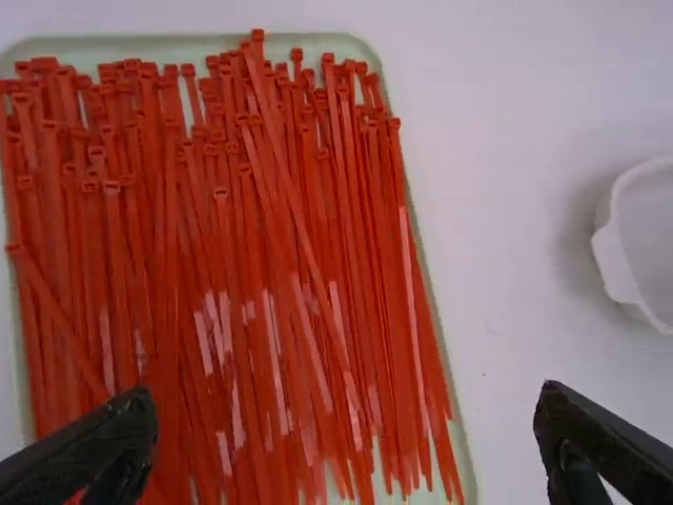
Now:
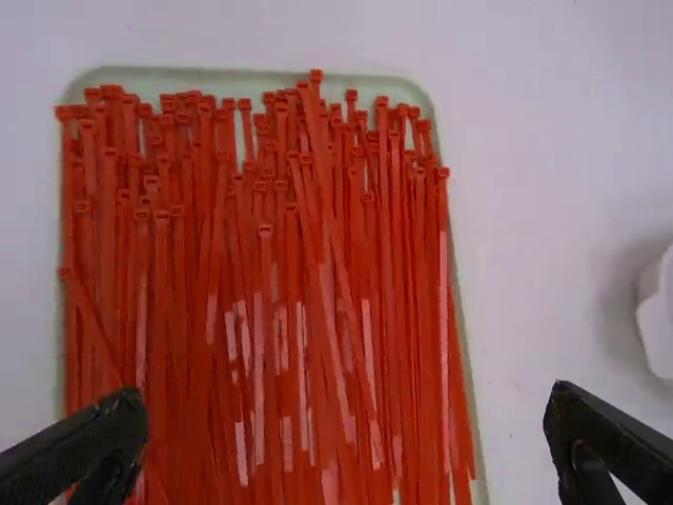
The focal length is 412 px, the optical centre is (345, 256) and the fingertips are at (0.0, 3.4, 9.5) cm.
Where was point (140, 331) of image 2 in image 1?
[101, 308]
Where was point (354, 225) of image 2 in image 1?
[311, 181]
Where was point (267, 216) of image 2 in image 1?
[221, 179]
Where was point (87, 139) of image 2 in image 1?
[23, 113]
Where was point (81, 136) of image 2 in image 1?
[16, 111]
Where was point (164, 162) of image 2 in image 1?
[108, 132]
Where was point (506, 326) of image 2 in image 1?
[469, 270]
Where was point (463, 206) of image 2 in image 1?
[415, 151]
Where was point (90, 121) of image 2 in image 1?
[25, 95]
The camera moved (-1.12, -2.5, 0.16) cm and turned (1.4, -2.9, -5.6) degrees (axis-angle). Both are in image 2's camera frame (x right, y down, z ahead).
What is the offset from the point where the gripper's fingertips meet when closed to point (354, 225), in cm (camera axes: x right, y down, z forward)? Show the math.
In image 1: (311, 181)
Lens distortion: small
With the camera's turn undone = (311, 181) rotated by (-1.4, 2.9, 5.6) degrees = (339, 190)
Parallax in y = 190 - 225 = -35 px
Pixels from centre = 190 - 256 = -66 px
Depth = (focal length * move down - pixels from centre * move ahead) / parallax = (412 * (-2.5) - (-66) * 0.16) / (-35) = (-1030 - (-10.56)) / (-35) = -1019.44 / (-35) = 29.1 cm
Right of the camera = (x - centre x) * depth / focal length = (354 - 345) * 29.1 / 412 = 0.6 cm
Down from the camera = (y - centre y) * depth / focal length = (225 - 256) * 29.1 / 412 = -2.2 cm
Offset = (right, down, depth) - fingertips = (0.6, -2.2, 29.1) - (0.0, 3.4, 9.5) = (0.6, -5.6, 19.6) cm
Between the fingers? no
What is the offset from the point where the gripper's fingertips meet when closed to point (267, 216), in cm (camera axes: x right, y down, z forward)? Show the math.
In image 1: (221, 179)
Lens distortion: small
With the camera's turn undone = (221, 179) rotated by (-1.4, 2.9, 5.6) degrees = (251, 180)
Parallax in y = 180 - 216 = -36 px
Pixels from centre = 180 - 256 = -76 px
Depth = (focal length * move down - pixels from centre * move ahead) / parallax = (412 * (-2.5) - (-76) * 0.16) / (-36) = (-1030 - (-12.16)) / (-36) = -1017.84 / (-36) = 28.3 cm
Right of the camera = (x - centre x) * depth / focal length = (267 - 345) * 28.3 / 412 = -5.4 cm
Down from the camera = (y - centre y) * depth / focal length = (216 - 256) * 28.3 / 412 = -2.7 cm
Offset = (right, down, depth) - fingertips = (-5.4, -2.7, 28.3) - (0.0, 3.4, 9.5) = (-5.4, -6.1, 18.8) cm
Between the fingers? no
